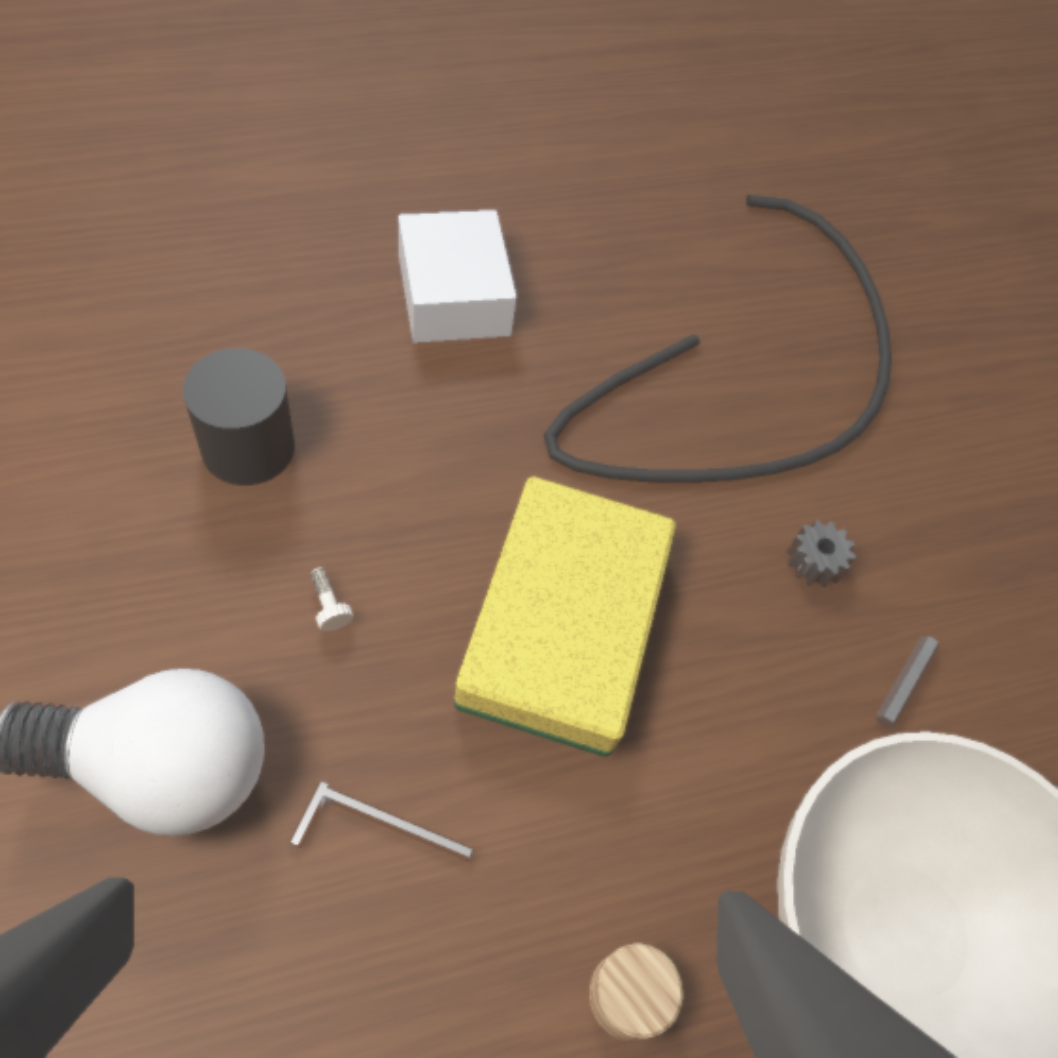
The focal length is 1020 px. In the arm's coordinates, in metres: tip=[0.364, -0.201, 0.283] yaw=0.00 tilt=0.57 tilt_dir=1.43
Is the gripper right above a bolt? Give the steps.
Bolt: at (331, 611)
Going straight down, the gripper lands at: (408, 1046)
Error right in the picture ≈ -0.043 m
Error up in the picture ≈ 0.155 m
Picture right, in the arm's axes = (cos(yaw), sin(yaw)) = (cos(0.00), sin(0.00)) = (1.000, 0.000)
Picture up, in the arm's axes = (-sin(yaw), cos(yaw)) = (0.000, 1.000)
Move = error right · picture right + error up · picture up = -0.043 · (1.000, 0.000) + 0.155 · (0.000, 1.000) = (-0.043, 0.155) m
Target = tip + move = (0.364, -0.201) + (-0.043, 0.155) = (0.321, -0.046) m
Distance to move = √((-0.043)² + 0.155²) = 0.161 m
Lined up (within 0.02 m)? 0.161 ≥ 0.02, so no
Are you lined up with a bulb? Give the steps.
Bulb: at (146, 749)
Going straight down, the gripper lands at: (408, 1046)
Error right in the picture ≈ -0.093 m
Error up in the picture ≈ 0.082 m
Picture right, in the arm's axes = (cos(yaw), sin(yaw)) = (cos(0.00), sin(0.00)) = (1.000, 0.000)
Picture up, in the arm's axes = (-sin(yaw), cos(yaw)) = (0.000, 1.000)
Move = error right · picture right + error up · picture up = -0.093 · (1.000, 0.000) + 0.082 · (0.000, 1.000) = (-0.093, 0.082) m
Target = tip + move = (0.364, -0.201) + (-0.093, 0.082) = (0.271, -0.119) m
Distance to move = √((-0.093)² + 0.082²) = 0.124 m
Lined up (within 0.02 m)? 0.124 ≥ 0.02, so no
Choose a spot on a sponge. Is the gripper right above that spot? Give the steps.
Sponge: at (567, 618)
Going straight down, the gripper lands at: (408, 1046)
Error right in the picture ≈ 0.051 m
Error up in the picture ≈ 0.153 m
Picture right, in the arm's axes = (cos(yaw), sin(yaw)) = (cos(0.00), sin(0.00)) = (1.000, 0.000)
Picture up, in the arm's axes = (-sin(yaw), cos(yaw)) = (0.000, 1.000)
Move = error right · picture right + error up · picture up = 0.051 · (1.000, 0.000) + 0.153 · (0.000, 1.000) = (0.051, 0.153) m
Target = tip + move = (0.364, -0.201) + (0.051, 0.153) = (0.415, -0.048) m
Distance to move = √(0.051² + 0.153²) = 0.161 m
Lined up (within 0.02 m)? 0.161 ≥ 0.02, so no
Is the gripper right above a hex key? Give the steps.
Hex key: at (376, 817)
Going straight down, the gripper lands at: (408, 1046)
Error right in the picture ≈ -0.018 m
Error up in the picture ≈ 0.076 m
Picture right, in the arm's axes = (cos(yaw), sin(yaw)) = (cos(0.00), sin(0.00)) = (1.000, 0.000)
Picture up, in the arm's axes = (-sin(yaw), cos(yaw)) = (0.000, 1.000)
Move = error right · picture right + error up · picture up = -0.018 · (1.000, 0.000) + 0.076 · (0.000, 1.000) = (-0.018, 0.076) m
Target = tip + move = (0.364, -0.201) + (-0.018, 0.076) = (0.346, -0.125) m
Distance to move = √((-0.018)² + 0.076²) = 0.078 m
Lined up (within 0.02 m)? 0.078 ≥ 0.02, so no
